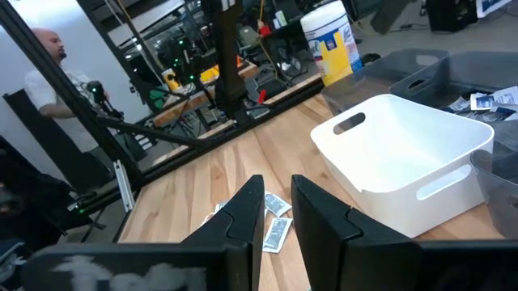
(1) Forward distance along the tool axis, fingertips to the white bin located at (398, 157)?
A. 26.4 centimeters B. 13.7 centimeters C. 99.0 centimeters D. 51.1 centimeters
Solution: A
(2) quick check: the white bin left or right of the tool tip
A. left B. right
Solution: B
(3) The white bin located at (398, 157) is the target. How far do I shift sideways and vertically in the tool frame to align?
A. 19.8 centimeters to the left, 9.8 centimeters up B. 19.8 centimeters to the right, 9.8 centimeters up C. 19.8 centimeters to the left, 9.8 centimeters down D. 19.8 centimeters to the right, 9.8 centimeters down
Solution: D
